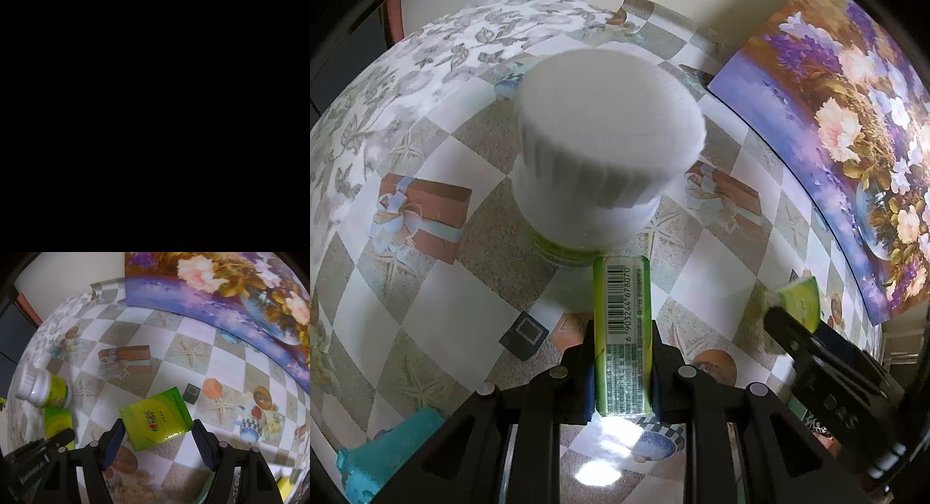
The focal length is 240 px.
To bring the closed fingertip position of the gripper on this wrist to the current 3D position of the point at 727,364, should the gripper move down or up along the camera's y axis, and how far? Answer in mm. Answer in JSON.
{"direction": "down", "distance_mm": 41}

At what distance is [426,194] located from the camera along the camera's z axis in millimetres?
117

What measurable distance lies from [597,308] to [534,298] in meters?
0.059

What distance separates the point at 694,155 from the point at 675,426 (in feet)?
0.550

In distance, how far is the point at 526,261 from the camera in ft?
0.432

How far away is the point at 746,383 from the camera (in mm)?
161

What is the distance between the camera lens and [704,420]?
0.055 meters

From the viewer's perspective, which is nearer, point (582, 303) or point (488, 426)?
point (488, 426)

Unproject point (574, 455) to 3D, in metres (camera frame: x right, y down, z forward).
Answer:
(-0.029, 0.124, 0.117)

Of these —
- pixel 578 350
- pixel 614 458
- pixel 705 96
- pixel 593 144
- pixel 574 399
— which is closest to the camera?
pixel 593 144

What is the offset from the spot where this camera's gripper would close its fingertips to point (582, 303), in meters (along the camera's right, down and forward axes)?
(-0.021, -0.013, 0.007)

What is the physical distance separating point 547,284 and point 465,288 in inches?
1.99

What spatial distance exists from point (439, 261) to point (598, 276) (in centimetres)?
10.6

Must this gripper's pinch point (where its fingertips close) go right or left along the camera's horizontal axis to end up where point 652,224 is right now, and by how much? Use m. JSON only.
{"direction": "right", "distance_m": 0.023}

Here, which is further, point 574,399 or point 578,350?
point 578,350

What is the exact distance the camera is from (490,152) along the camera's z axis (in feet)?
0.440

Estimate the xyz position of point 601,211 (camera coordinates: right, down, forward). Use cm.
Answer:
(-0.5, -1.4, 6.2)

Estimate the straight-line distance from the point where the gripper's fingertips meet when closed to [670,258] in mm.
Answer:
60

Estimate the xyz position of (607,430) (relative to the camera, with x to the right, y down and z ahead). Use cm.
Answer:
(-0.7, 10.6, 12.7)

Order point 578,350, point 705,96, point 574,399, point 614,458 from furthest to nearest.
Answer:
point 705,96 > point 614,458 > point 578,350 > point 574,399

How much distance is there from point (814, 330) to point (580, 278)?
192 millimetres

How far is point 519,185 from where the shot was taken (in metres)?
0.070

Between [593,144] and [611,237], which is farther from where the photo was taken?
[611,237]

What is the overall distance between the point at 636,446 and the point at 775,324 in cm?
12.5

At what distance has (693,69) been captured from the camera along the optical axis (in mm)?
220

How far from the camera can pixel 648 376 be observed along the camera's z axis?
0.083 m

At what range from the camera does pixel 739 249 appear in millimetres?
178
